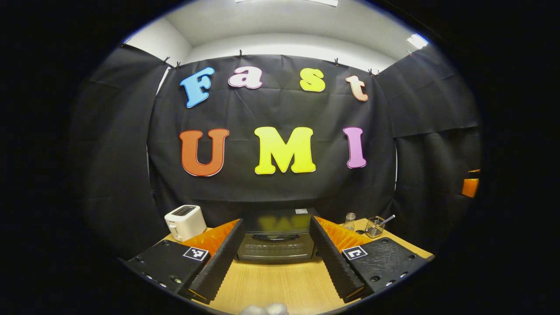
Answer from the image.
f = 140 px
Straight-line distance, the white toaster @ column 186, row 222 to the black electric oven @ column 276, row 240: 0.383 metres.
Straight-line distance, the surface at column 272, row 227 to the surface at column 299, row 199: 0.366 metres.
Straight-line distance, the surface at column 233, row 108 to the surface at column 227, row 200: 0.579 metres.
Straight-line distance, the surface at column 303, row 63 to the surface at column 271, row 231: 1.132 metres.
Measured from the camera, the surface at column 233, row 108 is 0.726 metres away.
